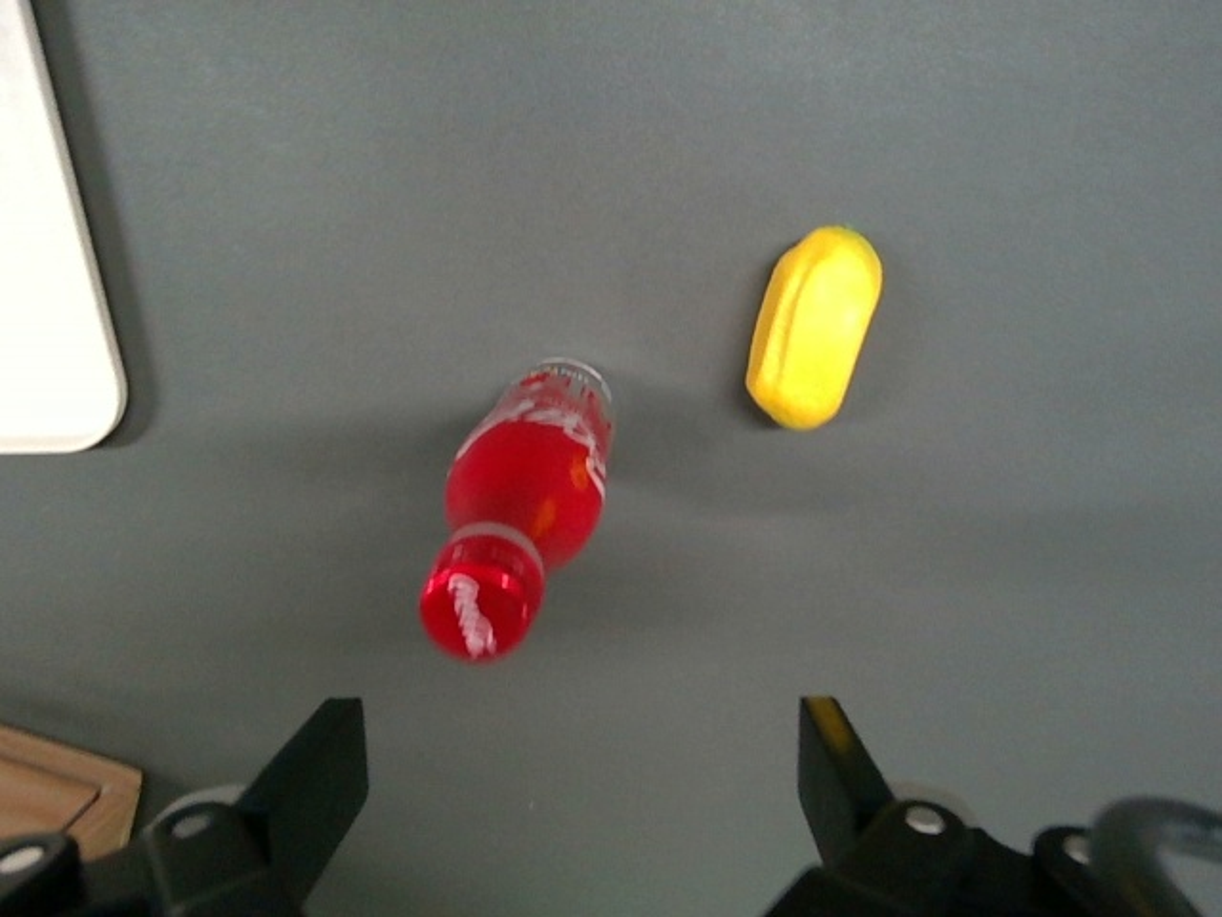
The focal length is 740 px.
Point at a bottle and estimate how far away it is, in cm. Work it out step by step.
Location: (527, 472)
Edges: (453, 466), (579, 548)
Apparent size = sqrt((579 - 453)^2 + (548 - 466)^2) = 150 px
Real size: about 4.6 cm
Depth = focal length * real size / apparent size = 740 * 4.6 / 150 = 22.7 cm
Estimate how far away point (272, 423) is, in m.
0.35
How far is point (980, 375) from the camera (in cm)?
33.3
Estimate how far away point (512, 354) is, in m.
0.34
